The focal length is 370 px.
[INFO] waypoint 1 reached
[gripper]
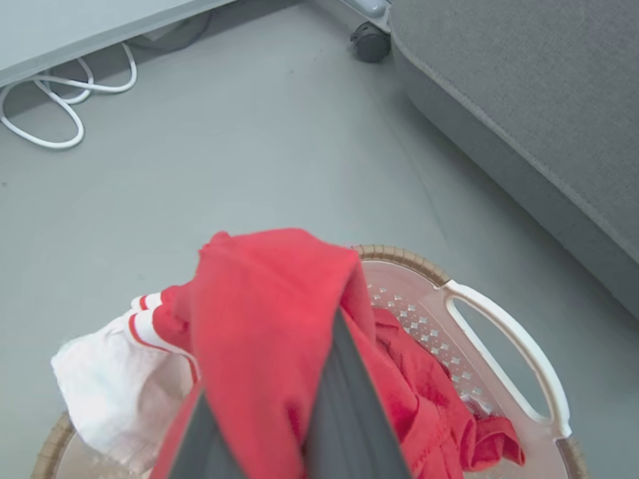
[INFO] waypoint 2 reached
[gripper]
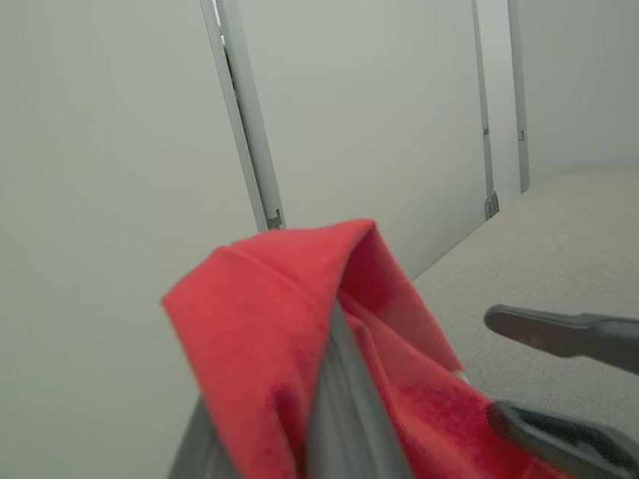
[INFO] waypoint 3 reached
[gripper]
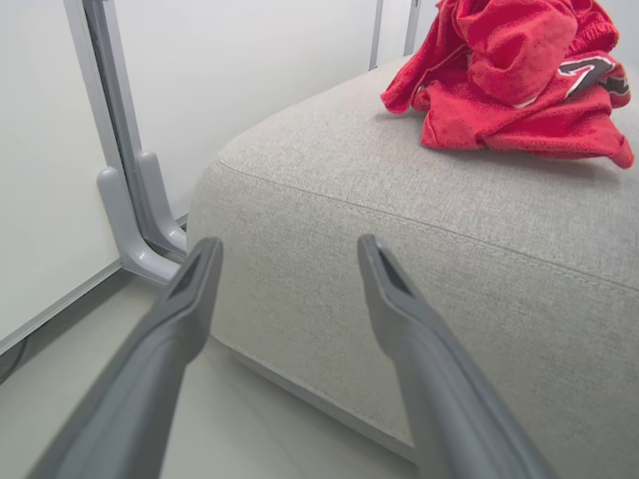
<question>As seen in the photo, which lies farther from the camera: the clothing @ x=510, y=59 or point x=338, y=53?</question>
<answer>That would be point x=338, y=53.</answer>
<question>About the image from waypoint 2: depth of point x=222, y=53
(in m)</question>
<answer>Approximately 0.642 meters.</answer>
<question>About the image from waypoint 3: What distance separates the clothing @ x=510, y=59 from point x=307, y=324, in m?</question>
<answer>Looks like 0.274 meters.</answer>
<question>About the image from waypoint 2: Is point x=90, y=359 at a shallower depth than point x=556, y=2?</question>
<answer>yes</answer>
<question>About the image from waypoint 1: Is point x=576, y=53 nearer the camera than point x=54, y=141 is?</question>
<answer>yes</answer>
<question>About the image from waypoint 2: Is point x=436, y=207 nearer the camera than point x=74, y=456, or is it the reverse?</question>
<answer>Looks like point x=74, y=456.</answer>
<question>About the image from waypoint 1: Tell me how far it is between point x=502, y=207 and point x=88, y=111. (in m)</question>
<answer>Approximately 0.584 meters.</answer>
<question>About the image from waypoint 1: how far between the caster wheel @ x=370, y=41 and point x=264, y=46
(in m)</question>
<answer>Best guess: 0.171 meters.</answer>
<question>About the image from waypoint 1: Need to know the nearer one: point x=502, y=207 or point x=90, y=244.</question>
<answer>Point x=90, y=244, by the look of it.</answer>
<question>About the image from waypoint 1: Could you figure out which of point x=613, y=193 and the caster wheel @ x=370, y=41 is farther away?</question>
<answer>It's the caster wheel @ x=370, y=41.</answer>
